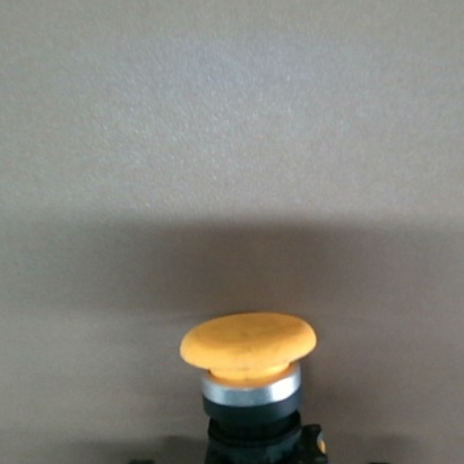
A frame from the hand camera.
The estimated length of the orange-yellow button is 3.7 cm.
